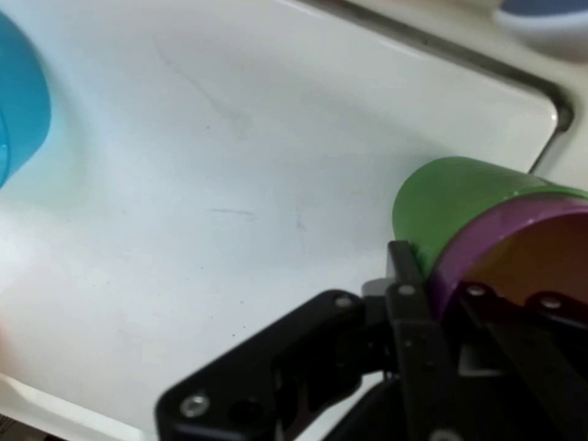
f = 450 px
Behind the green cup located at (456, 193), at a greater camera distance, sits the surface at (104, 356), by 238 mm.
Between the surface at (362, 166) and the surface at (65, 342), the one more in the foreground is the surface at (362, 166).
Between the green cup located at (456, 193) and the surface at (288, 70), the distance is 107 mm.
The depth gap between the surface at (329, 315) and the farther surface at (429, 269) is 30 mm.
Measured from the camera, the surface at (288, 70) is 220 mm away.
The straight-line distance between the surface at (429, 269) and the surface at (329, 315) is 47 mm.
